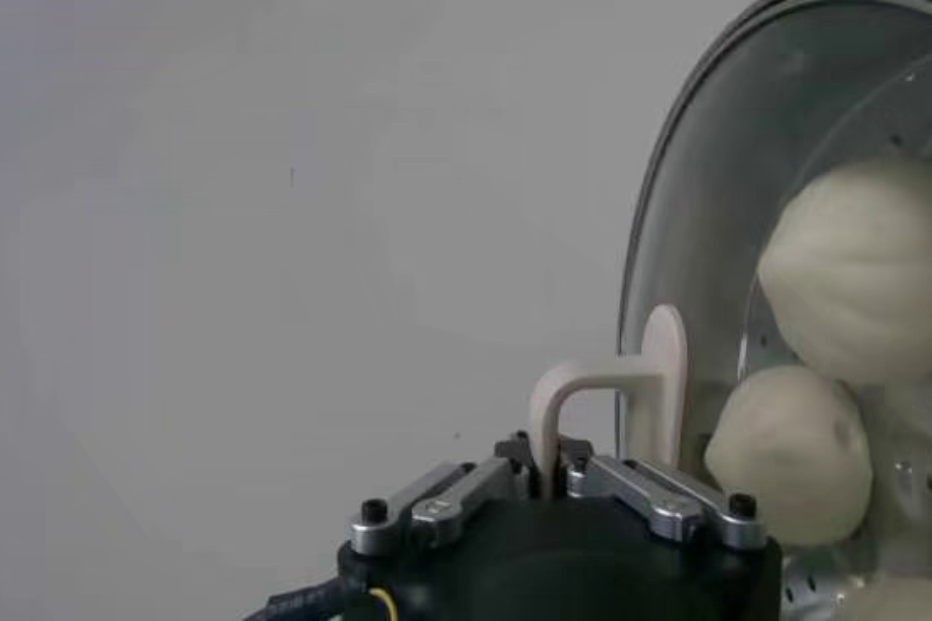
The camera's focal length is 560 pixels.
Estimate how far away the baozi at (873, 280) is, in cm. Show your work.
Physical span ≈ 7.8 cm
Edge pixels: (825, 377), (930, 167)
Span in the image = √((930 - 825)² + (377 - 167)²) = 235 px
Distance = focal length × physical span / span in the image = 560 × 7.8 / 235 = 18.6 cm
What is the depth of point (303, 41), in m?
0.444
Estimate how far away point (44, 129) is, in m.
0.453
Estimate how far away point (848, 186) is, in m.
0.185
